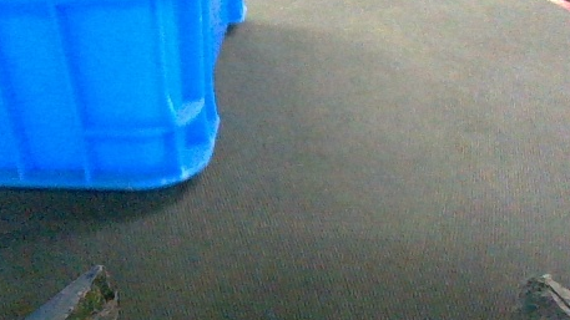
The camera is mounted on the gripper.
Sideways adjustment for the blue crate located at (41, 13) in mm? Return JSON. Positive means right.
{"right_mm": -96}

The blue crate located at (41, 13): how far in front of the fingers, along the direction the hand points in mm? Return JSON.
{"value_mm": 110}

